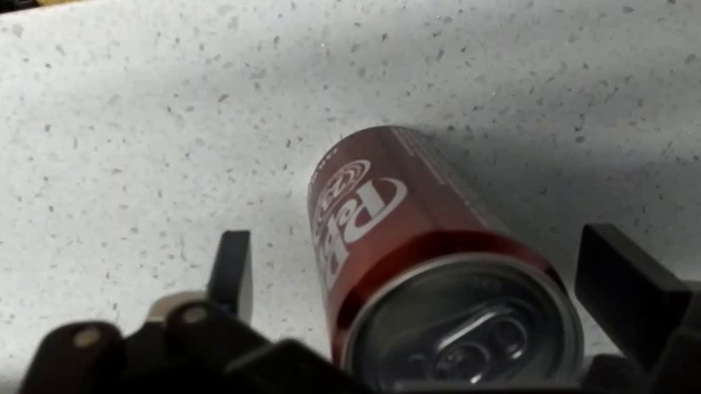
Which is farther away in this picture, the spot at pixel <217, 100> or the spot at pixel <308, 333>?
[A] the spot at pixel <308, 333> [B] the spot at pixel <217, 100>
Answer: [A]
Where along the depth axis is the spot at pixel <347, 211>, counting from the camera?
[A] 0.080 metres [B] 0.038 metres [C] 0.166 metres
Answer: [C]
Work out how far the spot at pixel <560, 165> is from the camera's viewpoint.
[A] 0.432 metres [B] 0.232 metres
Answer: [B]
Camera distance of the spot at pixel <258, 167>?
[A] 0.220 metres [B] 0.632 metres [C] 0.373 metres [D] 0.130 metres
Answer: [A]
Tell me the distance from the viewpoint to the spot at pixel <2, 246>.
[A] 0.222 metres [B] 0.476 metres
Answer: [A]
Compute the norm of the vector from the spot at pixel <258, 167> to the spot at pixel <347, 211>.
[A] 0.033 metres [B] 0.065 metres
Answer: [B]
Give the depth of the spot at pixel <222, 40> relative to the camera.
[A] 0.289 metres [B] 0.411 metres [C] 0.584 metres [D] 0.203 metres
Answer: [D]
